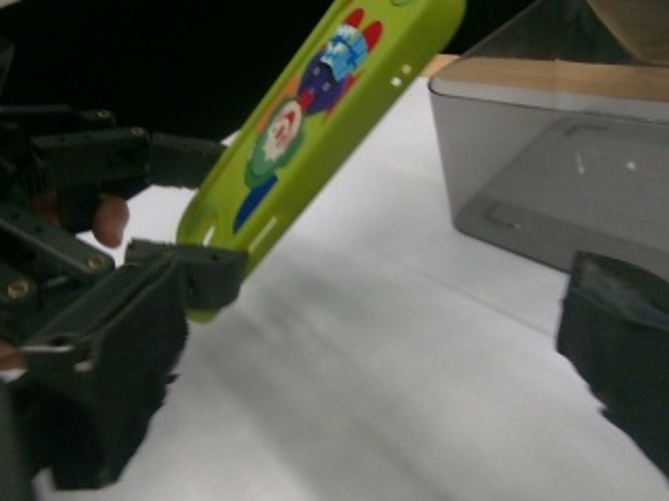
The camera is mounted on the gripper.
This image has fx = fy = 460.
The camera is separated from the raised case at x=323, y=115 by 5.8 inches.
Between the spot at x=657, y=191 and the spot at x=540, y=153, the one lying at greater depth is the spot at x=540, y=153.
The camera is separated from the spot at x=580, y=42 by 13.1 inches.
